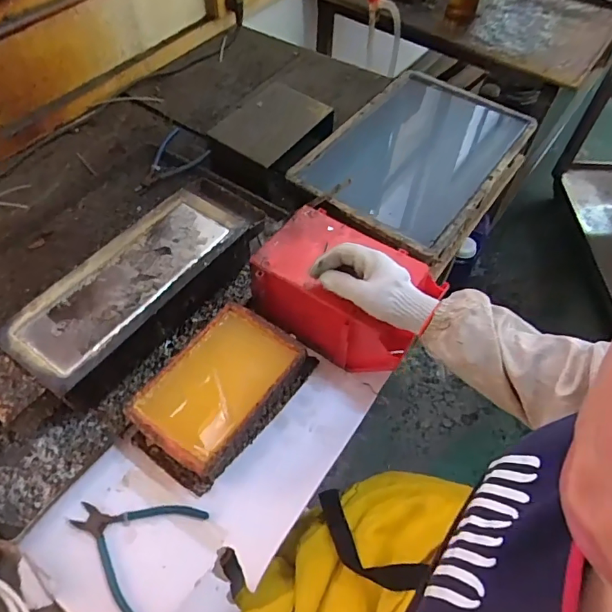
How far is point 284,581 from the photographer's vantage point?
1.801 feet

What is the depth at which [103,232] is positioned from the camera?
79.5cm

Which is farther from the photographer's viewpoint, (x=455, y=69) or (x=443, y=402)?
(x=455, y=69)

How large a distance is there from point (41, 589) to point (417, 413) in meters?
1.135

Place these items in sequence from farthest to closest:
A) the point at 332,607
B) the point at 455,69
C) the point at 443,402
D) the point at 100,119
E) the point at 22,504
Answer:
the point at 455,69 > the point at 443,402 > the point at 100,119 > the point at 22,504 > the point at 332,607

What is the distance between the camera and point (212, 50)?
1133 mm

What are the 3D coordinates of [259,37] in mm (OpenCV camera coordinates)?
(-118, -681, 1201)

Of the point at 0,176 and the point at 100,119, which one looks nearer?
the point at 0,176

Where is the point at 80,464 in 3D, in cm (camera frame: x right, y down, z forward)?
(-27.4, 19.3, 57.7)

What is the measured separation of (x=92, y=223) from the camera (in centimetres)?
80.9

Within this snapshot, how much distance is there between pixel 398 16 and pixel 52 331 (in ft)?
3.798

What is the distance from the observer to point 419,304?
53.1 cm

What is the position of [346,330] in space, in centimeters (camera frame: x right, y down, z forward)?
(5.0, 3.0, 59.2)

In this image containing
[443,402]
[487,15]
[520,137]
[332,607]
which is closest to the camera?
[332,607]

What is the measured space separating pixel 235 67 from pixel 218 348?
31.54 inches

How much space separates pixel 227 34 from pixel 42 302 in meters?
0.863

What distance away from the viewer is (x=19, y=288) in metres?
0.730

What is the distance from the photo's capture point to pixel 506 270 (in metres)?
1.818

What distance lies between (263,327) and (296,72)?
711 mm

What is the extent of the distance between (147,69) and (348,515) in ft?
3.261

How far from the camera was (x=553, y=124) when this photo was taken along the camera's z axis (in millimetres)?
1702

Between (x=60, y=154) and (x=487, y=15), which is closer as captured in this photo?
(x=60, y=154)

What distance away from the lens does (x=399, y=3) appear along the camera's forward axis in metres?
1.227
